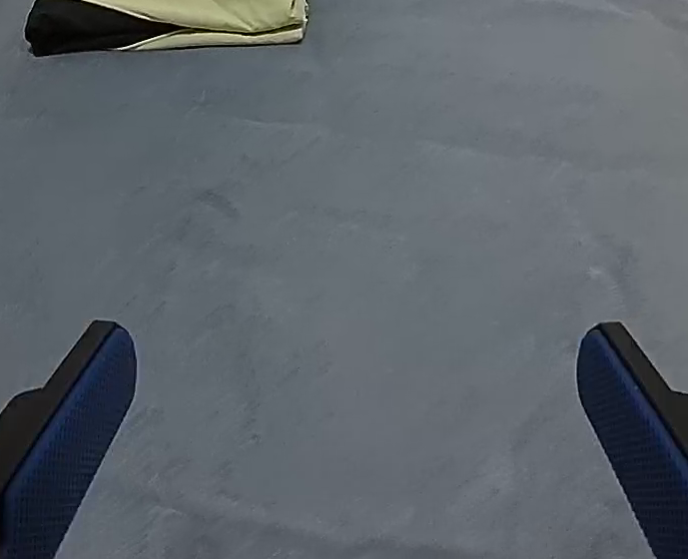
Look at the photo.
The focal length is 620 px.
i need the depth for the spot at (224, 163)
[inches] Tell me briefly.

The spot at (224, 163) sits about 18.1in away.

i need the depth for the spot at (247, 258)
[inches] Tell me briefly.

The spot at (247, 258) sits about 16.5in away.

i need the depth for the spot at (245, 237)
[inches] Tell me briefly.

The spot at (245, 237) sits about 16.8in away.

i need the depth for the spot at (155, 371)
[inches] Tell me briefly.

The spot at (155, 371) sits about 14.8in away.

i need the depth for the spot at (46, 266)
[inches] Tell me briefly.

The spot at (46, 266) sits about 16.3in away.

